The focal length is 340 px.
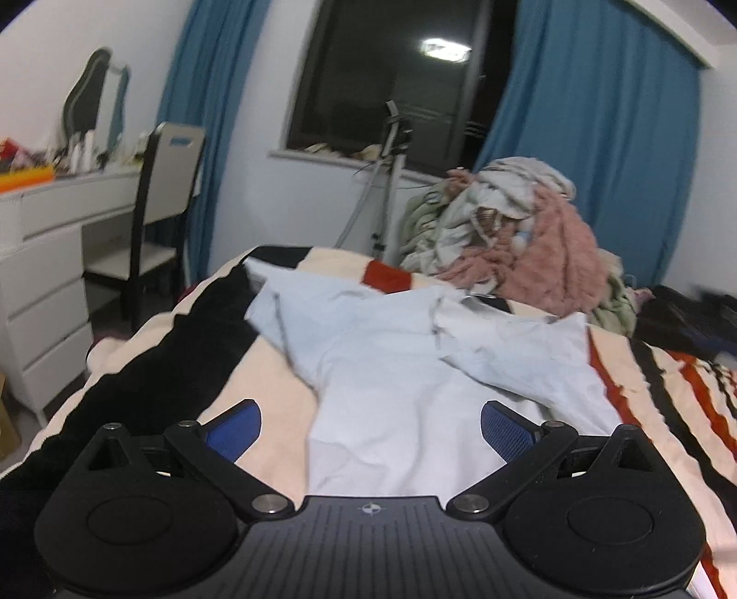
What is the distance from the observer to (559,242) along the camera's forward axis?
1086mm

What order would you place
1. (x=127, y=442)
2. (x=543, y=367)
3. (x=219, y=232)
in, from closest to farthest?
(x=127, y=442) < (x=543, y=367) < (x=219, y=232)

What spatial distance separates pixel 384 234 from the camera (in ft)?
4.715

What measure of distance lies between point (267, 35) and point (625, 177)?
7.070ft

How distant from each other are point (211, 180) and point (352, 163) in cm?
78.9

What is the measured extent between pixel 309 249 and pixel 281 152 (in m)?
1.266

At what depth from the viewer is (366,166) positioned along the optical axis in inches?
64.13

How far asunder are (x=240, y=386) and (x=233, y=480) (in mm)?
261

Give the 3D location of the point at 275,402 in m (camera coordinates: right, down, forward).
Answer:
(-0.091, 0.079, 0.307)

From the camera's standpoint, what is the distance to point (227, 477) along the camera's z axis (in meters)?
0.067

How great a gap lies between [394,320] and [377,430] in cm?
22.3

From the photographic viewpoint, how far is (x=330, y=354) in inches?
15.24

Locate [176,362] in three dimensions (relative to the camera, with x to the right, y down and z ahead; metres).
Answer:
(-0.192, 0.044, 0.294)

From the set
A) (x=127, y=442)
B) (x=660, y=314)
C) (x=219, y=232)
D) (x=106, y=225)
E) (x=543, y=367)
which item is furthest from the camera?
(x=219, y=232)

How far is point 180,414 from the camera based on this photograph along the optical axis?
0.249 meters

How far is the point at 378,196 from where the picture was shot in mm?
1543

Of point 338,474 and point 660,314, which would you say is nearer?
point 338,474

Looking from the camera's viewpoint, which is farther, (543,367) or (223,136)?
(223,136)

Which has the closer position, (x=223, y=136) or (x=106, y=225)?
(x=106, y=225)

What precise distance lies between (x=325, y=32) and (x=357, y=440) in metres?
2.043

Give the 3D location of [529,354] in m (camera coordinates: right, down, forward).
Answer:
(0.238, 0.054, 0.479)

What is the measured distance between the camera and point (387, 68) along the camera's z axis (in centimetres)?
148.8

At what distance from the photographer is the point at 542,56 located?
1.201 m
